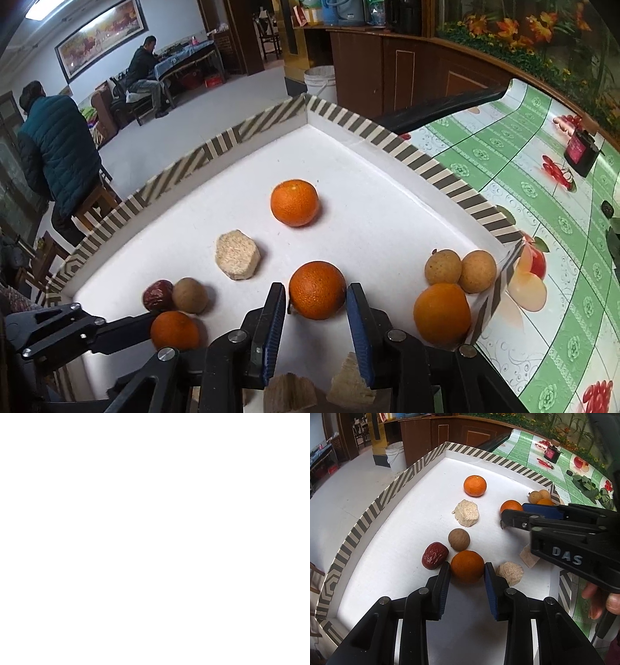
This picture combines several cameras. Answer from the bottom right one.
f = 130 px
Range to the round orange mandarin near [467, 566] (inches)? 4.4 inches
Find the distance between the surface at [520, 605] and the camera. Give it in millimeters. 65 millimeters
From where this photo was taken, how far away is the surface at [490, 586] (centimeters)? 9.3 centimeters
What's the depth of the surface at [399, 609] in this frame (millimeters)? 65 millimeters
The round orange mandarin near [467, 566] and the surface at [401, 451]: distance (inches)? 70.2 inches
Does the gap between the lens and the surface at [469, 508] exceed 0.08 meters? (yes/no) yes
